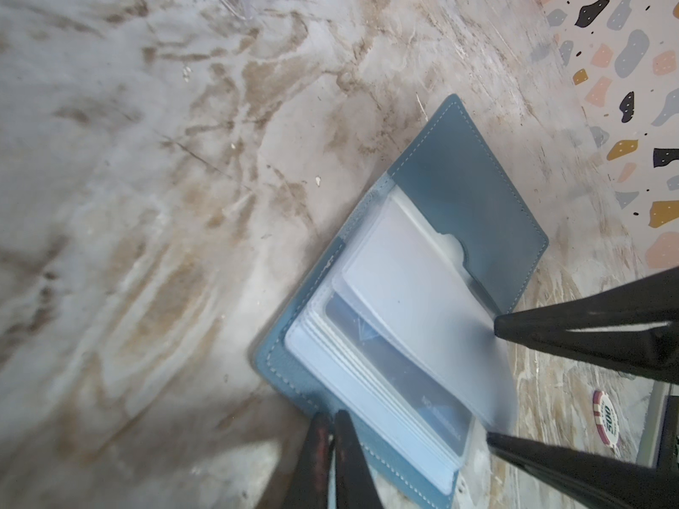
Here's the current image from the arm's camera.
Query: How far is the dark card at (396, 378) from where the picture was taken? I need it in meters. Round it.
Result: 0.11 m
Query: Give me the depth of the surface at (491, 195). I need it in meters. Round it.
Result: 0.16 m
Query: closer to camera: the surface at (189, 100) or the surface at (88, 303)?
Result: the surface at (88, 303)
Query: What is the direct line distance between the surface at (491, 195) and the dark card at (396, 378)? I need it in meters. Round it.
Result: 0.11 m
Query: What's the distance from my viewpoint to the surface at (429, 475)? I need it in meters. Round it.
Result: 0.11 m
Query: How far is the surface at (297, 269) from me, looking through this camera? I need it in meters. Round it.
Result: 0.11 m
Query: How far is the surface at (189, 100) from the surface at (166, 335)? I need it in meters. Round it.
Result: 0.08 m
